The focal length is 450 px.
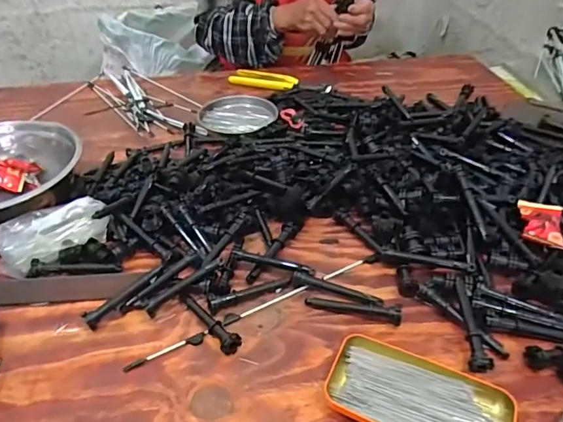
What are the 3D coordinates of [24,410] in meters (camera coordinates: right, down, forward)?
(-0.226, 0.176, 0.386)

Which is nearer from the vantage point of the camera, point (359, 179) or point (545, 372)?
point (545, 372)

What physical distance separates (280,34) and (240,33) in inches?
4.06

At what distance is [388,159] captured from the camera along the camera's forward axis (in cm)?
63.7

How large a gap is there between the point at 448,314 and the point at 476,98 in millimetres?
547

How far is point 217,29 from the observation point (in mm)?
1184

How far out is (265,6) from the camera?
1.127 metres

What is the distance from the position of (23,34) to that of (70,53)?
0.590 ft

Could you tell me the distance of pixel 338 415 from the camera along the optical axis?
1.270 ft

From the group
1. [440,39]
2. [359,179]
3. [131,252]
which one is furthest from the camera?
[440,39]

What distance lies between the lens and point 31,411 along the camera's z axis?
38.6 cm

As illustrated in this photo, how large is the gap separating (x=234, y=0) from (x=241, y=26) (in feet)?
0.260

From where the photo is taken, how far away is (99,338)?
1.462 feet

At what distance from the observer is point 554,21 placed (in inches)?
46.71

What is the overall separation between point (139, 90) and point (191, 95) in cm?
10.5

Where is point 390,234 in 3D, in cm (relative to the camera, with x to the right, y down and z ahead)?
(13.0, 2.8, 55.2)

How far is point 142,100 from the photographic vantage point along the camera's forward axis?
854 mm

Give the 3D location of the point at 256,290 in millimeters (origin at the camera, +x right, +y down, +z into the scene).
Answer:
(-27, 85, 487)

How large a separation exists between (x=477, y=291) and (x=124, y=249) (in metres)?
0.388

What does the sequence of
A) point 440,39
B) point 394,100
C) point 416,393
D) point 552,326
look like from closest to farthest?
point 416,393
point 552,326
point 394,100
point 440,39

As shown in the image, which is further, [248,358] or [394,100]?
[394,100]

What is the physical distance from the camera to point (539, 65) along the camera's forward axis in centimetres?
100.2

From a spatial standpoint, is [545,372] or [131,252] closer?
[545,372]
